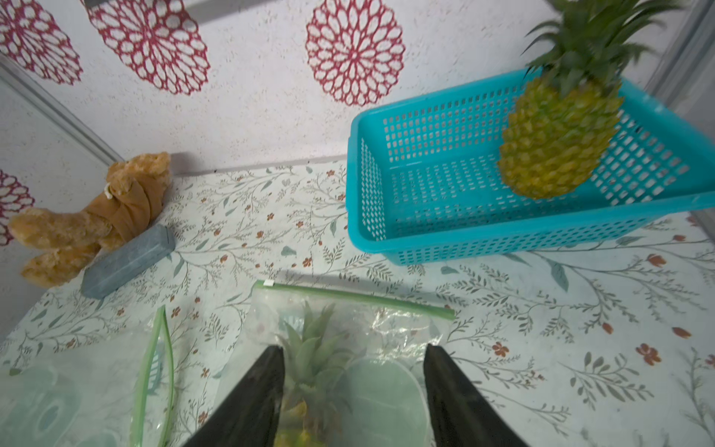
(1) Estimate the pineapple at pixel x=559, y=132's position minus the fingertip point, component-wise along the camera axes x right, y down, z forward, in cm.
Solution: (22.9, -14.0, 18.3)
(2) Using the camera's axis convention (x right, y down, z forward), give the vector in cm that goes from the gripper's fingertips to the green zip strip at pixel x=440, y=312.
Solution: (9.9, 5.0, 19.4)
